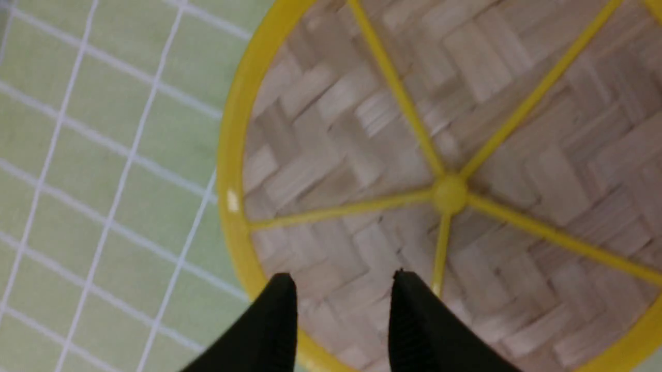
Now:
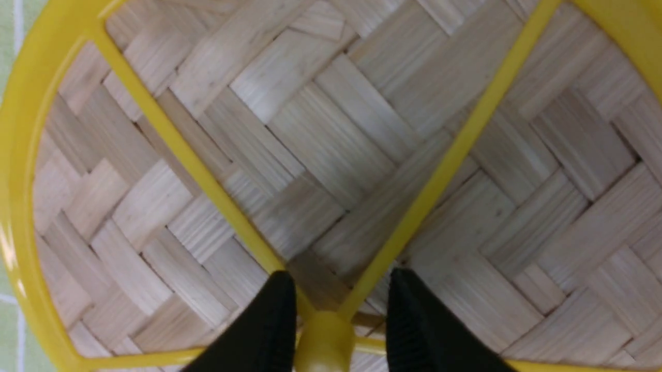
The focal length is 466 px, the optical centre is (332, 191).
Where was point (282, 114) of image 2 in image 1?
[451, 36]
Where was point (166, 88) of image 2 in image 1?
[380, 15]
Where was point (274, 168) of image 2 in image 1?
[437, 70]
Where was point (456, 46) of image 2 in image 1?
[565, 10]
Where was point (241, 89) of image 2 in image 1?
[428, 19]
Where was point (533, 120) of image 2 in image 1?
[605, 61]
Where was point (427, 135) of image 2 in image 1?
[539, 61]
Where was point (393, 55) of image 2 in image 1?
[527, 10]
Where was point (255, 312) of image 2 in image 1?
on the gripper
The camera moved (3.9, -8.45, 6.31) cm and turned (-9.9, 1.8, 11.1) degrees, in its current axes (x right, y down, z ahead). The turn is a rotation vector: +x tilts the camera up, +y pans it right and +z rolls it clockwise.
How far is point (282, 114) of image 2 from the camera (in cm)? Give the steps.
Same point in image 1: (451, 36)
Lens distortion: small
Corrected for the turn = (451, 36) rotated by (9.9, -1.8, -11.1) degrees = (402, -79)
Shift in y = -79 - 114 = -193 px
Pixels from centre = -79 - 191 = -270 px
Depth = (focal length * move down - pixels from centre * move ahead) / shift = (466 * (-8.45) - (-270) * 6.31) / (-193) = (-3937.7 - (-1703.7)) / (-193) = -2234 / (-193) = 11.6 cm
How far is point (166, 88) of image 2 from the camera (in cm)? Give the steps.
Same point in image 1: (380, 15)
Lens distortion: small
Corrected for the turn = (380, 15) rotated by (9.9, -1.8, -11.1) degrees = (323, -89)
Shift in y = -89 - 88 = -177 px
Pixels from centre = -89 - 191 = -280 px
Depth = (focal length * move down - pixels from centre * move ahead) / shift = (466 * (-8.45) - (-280) * 6.31) / (-177) = (-3937.7 - (-1766.8)) / (-177) = -2170.9 / (-177) = 12.3 cm
